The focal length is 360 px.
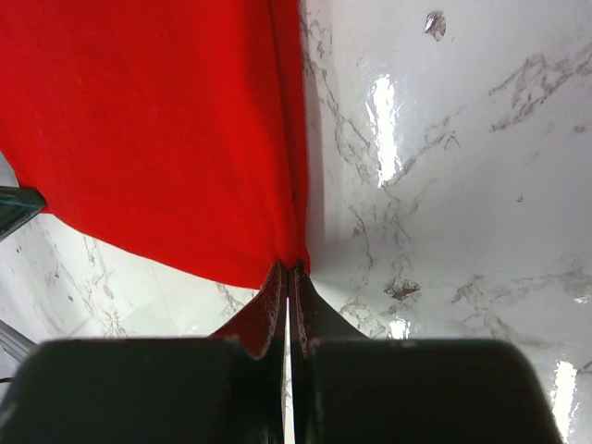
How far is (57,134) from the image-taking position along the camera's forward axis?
0.685 feet

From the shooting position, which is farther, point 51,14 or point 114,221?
point 114,221

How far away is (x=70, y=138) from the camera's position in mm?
203

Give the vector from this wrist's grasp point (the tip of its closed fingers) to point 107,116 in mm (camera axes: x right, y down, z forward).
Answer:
(-89, -73, 26)

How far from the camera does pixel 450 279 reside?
0.117 m

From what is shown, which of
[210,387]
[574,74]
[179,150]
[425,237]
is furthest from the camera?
[179,150]

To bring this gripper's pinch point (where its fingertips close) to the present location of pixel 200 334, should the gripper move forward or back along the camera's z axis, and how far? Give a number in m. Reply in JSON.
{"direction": "forward", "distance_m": 0.080}

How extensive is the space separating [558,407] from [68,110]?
250mm

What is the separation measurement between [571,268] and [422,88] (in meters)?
0.063

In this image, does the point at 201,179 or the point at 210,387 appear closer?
the point at 210,387

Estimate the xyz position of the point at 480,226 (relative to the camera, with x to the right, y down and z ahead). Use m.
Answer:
(0.054, 0.001, 0.105)

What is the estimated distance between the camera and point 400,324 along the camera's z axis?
136 mm

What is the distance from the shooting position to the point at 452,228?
0.110 m

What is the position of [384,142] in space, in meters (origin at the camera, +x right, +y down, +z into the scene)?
(0.028, -0.025, 0.111)

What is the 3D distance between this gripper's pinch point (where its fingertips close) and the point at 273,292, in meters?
0.040

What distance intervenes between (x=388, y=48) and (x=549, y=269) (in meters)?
0.076

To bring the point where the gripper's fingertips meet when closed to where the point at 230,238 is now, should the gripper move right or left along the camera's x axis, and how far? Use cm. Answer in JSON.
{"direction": "left", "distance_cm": 2.7}

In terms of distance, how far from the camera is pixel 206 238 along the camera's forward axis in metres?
0.173

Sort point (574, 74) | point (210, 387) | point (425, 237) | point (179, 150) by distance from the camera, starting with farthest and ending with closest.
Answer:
point (179, 150) → point (425, 237) → point (574, 74) → point (210, 387)

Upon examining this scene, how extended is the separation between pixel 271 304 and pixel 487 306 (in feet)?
0.228

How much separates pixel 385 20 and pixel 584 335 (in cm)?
10.4

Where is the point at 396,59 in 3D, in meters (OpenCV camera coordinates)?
(0.028, -0.045, 0.099)

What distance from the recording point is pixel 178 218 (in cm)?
17.9

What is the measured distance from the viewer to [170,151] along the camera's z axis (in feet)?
0.526

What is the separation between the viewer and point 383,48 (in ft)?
0.328
